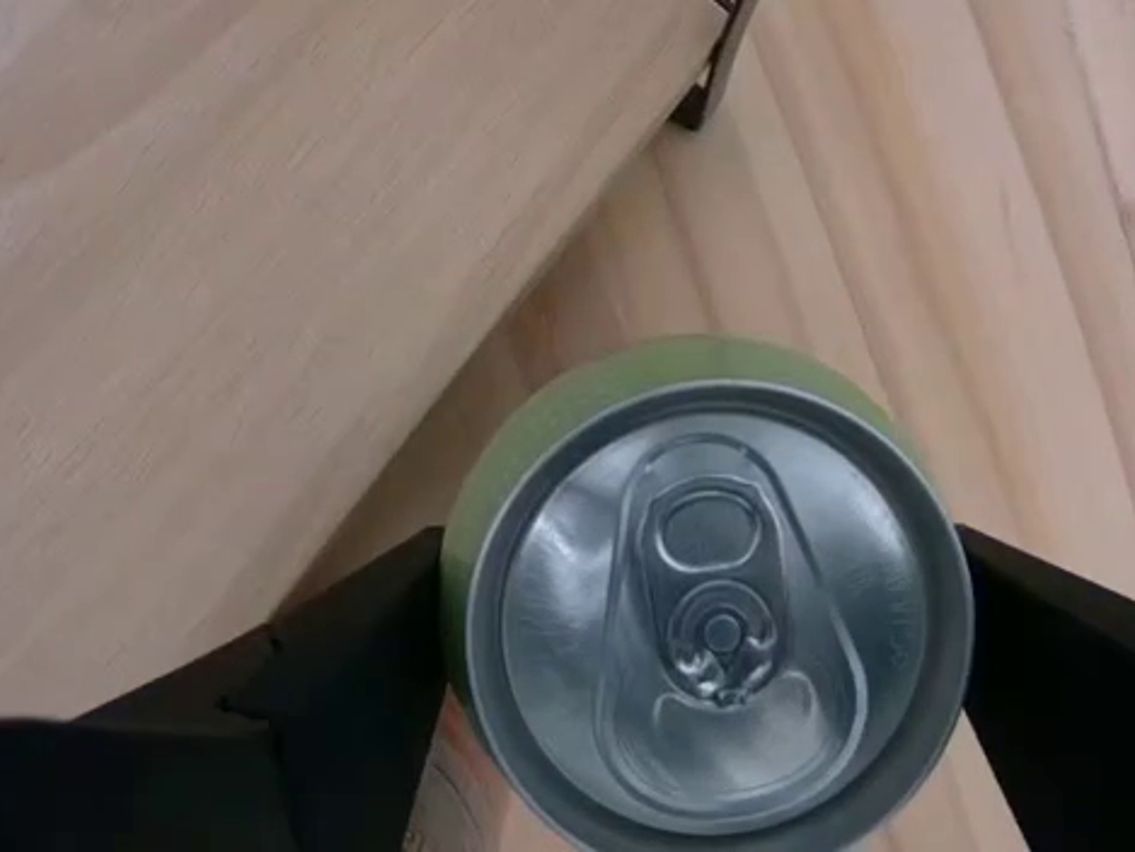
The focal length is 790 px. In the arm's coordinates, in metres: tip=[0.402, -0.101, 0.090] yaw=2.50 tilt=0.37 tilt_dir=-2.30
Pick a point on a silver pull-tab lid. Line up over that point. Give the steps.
Silver pull-tab lid: at (703, 586)
Where the gripper would land: (708, 553)
Gap right in the picture ~ -0.003 m
Gap up in the picture ~ 0.000 m
Picture right, in the arm's axes = (cos(yaw), sin(yaw)) = (cos(2.50), sin(2.50)) = (-0.801, 0.598)
Picture up, in the arm's axes = (-sin(yaw), cos(yaw)) = (-0.598, -0.801)
Move = gap right * picture right + gap up * picture up = -0.003 * (-0.801, 0.598) + 0.000 * (-0.598, -0.801) = (0.002, -0.002) m
Goal = tip + move = (0.402, -0.101) + (0.002, -0.002) = (0.404, -0.103) m
Distance to move = sqrt(0.002**2 + (-0.002)**2) = 0.003 m
Lined up before the move (within 0.02 m)? 0.003 < 0.02, so yes
